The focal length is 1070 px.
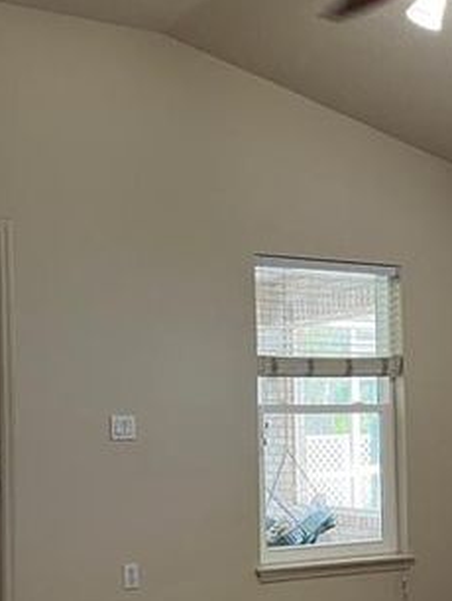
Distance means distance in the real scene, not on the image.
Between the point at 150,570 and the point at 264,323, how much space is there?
1.36 metres

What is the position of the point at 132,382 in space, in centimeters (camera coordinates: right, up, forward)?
(-43, -38, 491)

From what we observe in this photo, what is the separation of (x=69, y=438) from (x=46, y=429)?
12cm

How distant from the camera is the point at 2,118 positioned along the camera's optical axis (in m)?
4.77

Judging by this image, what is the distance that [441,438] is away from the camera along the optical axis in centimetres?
572

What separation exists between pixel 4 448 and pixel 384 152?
100 inches

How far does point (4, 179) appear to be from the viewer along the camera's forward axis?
4737 mm

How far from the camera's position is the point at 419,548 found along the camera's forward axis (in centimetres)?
557

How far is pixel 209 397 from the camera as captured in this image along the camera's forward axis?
5.10 metres

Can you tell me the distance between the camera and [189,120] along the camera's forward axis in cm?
519

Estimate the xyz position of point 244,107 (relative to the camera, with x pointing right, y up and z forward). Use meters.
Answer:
(0.09, 0.94, 5.34)

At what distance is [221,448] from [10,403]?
1.05 metres

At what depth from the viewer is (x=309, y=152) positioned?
18.0 ft

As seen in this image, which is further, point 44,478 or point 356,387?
point 356,387

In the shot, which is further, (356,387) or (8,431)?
(356,387)

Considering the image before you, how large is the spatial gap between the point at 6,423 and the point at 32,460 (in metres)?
0.20

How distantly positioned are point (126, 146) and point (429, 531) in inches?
101

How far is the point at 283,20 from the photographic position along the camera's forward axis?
15.6ft

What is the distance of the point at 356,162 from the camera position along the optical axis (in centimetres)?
563

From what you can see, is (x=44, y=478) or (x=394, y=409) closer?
(x=44, y=478)

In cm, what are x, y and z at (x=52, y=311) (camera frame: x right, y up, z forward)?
(-77, -5, 476)
